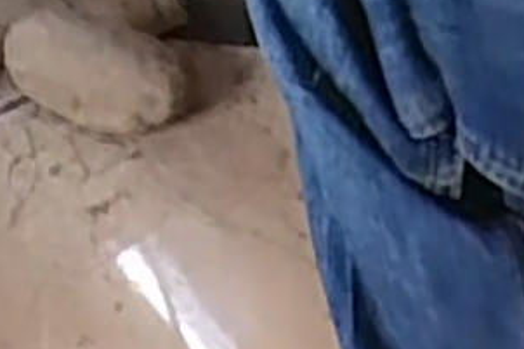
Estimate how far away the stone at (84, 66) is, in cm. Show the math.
Opposite edges: (3, 53), (188, 99)
True span ≈ 12.5 cm
Span in the image = √((188 - 3)² + (99 - 53)²) = 191 px
Focal length ≈ 1330 px
Depth = focal length × true span / span in the image = 1330 × 12.5 / 191 = 87.0 cm
